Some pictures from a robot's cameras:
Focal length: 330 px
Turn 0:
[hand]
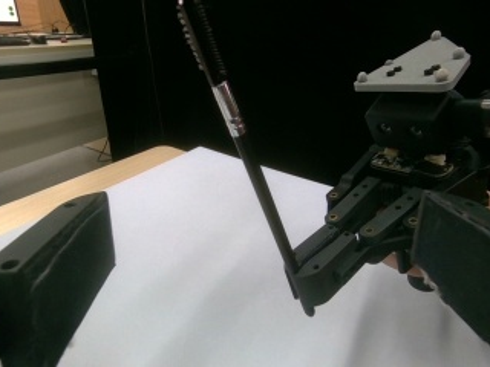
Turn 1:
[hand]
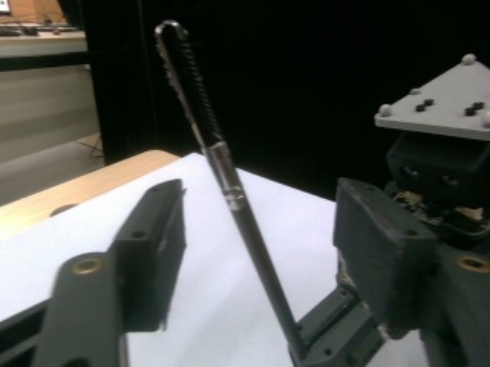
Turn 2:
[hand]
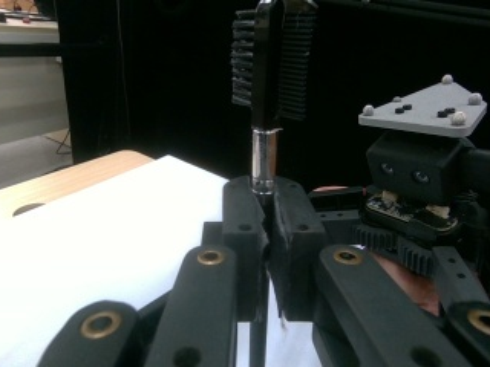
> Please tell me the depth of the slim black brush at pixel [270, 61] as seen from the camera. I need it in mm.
It's roughly 84 millimeters from the lens.
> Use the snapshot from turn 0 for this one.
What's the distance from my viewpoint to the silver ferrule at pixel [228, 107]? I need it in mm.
It's 115 millimeters away.
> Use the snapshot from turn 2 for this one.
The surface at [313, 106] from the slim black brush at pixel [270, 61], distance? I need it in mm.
Estimated: 1016 millimeters.
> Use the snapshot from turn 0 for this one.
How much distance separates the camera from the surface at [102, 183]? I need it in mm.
529 millimeters.
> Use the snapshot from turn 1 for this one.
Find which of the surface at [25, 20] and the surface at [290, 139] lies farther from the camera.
The surface at [25, 20] is further away.
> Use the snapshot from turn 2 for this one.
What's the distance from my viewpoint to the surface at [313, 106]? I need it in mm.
It's 1055 millimeters away.
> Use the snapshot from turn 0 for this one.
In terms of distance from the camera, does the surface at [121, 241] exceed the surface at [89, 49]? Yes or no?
No
